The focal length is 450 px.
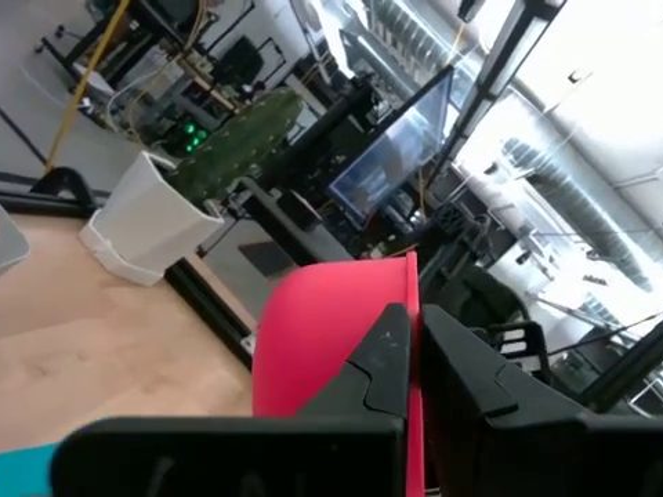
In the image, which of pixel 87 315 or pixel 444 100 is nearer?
pixel 87 315

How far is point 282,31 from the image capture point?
4.925 metres

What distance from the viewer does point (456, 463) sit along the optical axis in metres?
0.067

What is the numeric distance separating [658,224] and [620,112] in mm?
1169

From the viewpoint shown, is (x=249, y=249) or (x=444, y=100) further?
(x=249, y=249)

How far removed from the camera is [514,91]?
3.742 metres

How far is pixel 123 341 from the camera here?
1.715 feet

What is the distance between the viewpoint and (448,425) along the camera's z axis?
0.231 ft

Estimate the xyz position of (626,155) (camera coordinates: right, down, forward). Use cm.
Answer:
(229.8, -72.7, 330.2)

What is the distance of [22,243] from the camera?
0.382m

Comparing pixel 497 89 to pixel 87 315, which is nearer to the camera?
pixel 87 315

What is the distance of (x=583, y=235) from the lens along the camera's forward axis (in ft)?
13.676

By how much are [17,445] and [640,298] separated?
495.4 centimetres

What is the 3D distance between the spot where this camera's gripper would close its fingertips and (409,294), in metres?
0.009

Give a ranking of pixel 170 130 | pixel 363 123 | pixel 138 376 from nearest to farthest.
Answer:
1. pixel 138 376
2. pixel 363 123
3. pixel 170 130

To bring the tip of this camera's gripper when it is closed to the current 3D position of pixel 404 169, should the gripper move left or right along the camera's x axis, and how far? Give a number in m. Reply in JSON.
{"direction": "right", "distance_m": 0.221}

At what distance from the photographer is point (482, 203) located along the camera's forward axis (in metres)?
4.719

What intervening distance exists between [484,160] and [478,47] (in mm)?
1248

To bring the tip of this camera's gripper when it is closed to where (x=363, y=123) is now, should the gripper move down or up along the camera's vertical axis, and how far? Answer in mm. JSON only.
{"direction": "up", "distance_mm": 360}

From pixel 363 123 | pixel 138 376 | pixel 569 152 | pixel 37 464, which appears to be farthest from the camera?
pixel 569 152

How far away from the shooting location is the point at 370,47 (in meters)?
4.849

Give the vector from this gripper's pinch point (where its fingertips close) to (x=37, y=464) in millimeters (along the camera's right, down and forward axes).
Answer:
(-207, 120, 192)

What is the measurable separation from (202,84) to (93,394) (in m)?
4.433

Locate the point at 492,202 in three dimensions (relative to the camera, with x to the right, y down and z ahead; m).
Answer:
(1.718, -0.492, 4.648)

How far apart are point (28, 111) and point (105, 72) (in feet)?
4.911

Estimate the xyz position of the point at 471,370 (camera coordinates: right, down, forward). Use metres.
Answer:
(0.022, 0.019, 0.069)

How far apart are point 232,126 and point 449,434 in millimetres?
621
